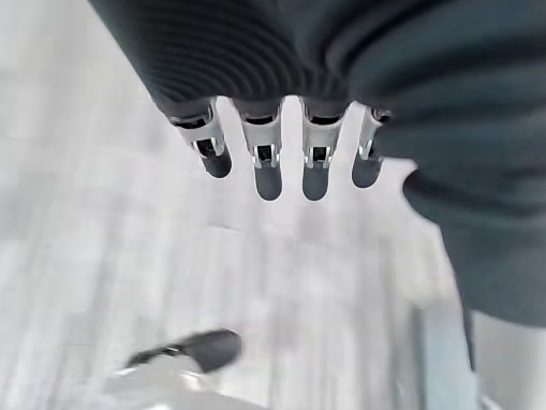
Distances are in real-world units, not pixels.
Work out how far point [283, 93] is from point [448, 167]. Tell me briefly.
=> Best guess: 1.8 in.
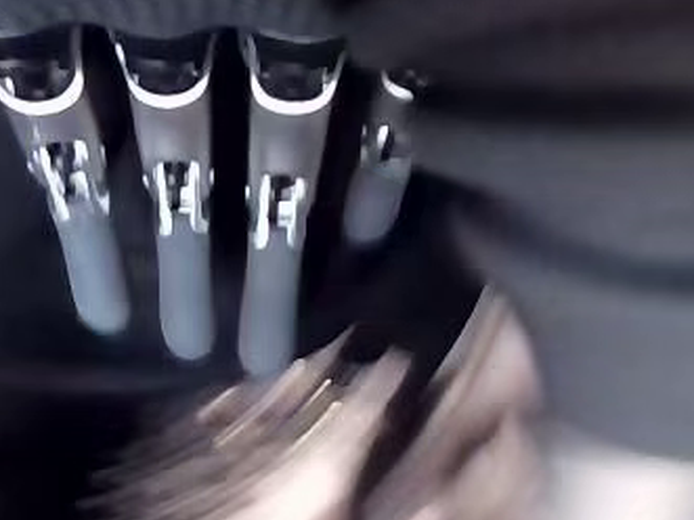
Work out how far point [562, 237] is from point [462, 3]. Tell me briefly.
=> Best guess: 1.0 in.
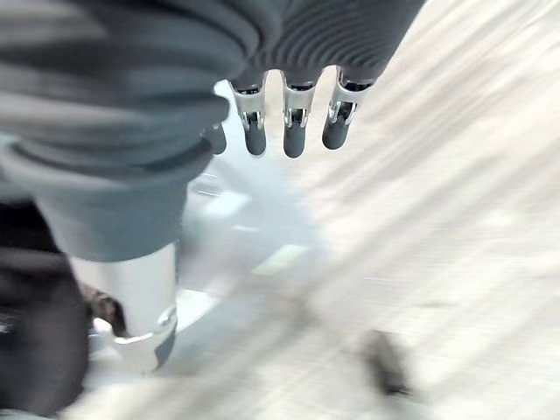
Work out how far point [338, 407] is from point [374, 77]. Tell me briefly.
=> Best guess: 23.4 in.
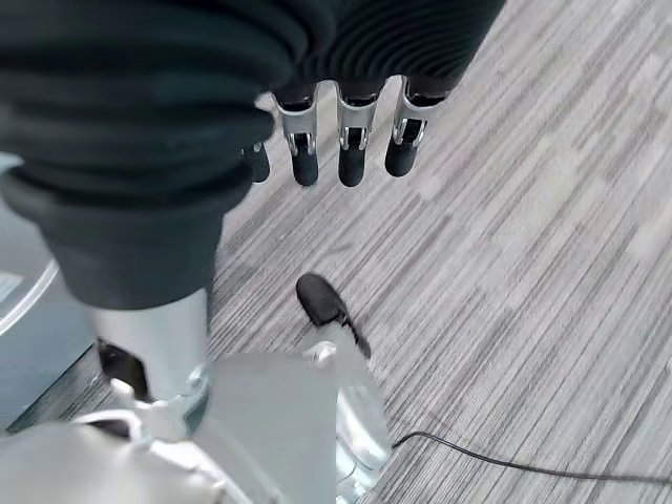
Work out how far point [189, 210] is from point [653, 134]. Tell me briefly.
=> Best guess: 38.5 in.
